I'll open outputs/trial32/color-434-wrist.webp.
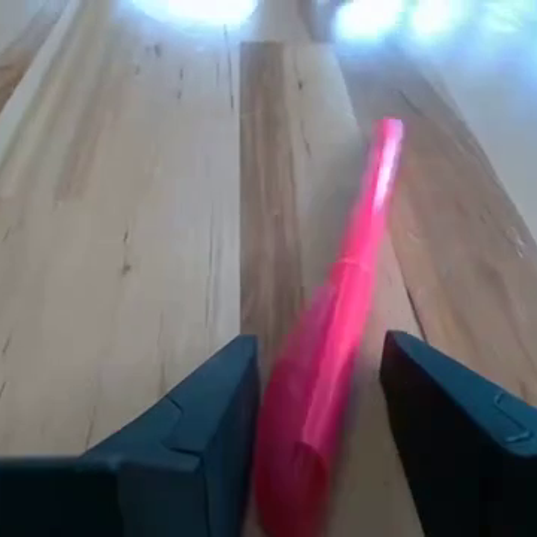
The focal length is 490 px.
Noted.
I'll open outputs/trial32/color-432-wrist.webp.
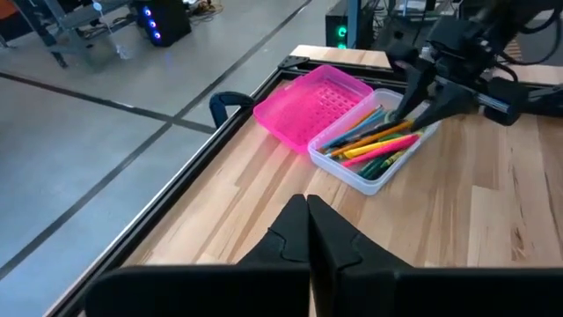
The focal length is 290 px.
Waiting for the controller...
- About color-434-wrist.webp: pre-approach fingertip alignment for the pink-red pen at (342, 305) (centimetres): right 0.3, up 1.6
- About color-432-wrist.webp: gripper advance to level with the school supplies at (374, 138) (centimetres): 36.2
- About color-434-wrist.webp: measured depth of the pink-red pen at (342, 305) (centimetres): 9.7
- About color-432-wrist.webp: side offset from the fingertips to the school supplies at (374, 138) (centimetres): right 14.0
